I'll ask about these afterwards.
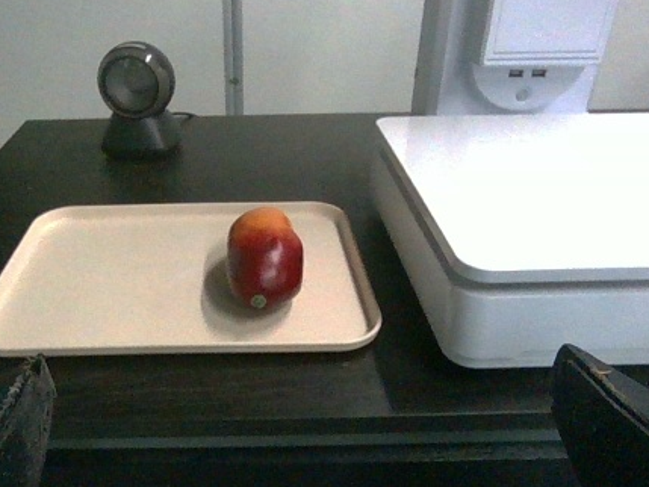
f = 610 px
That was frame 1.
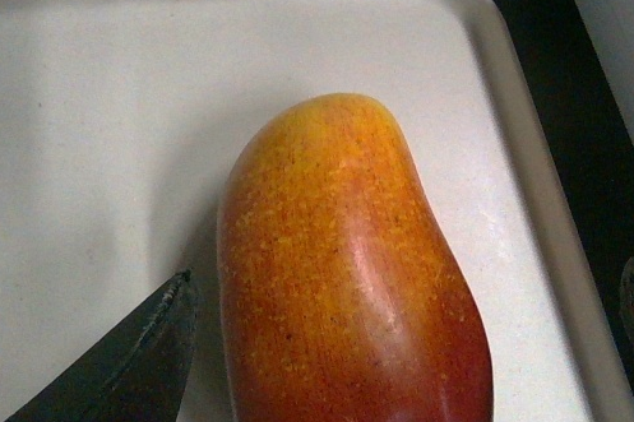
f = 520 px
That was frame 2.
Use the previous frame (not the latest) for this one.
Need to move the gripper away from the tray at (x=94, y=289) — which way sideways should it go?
right
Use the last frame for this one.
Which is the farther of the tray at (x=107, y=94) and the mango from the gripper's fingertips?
tray
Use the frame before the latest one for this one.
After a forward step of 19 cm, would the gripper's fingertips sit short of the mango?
Yes.
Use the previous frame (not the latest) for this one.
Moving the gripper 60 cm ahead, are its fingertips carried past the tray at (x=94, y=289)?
Yes.
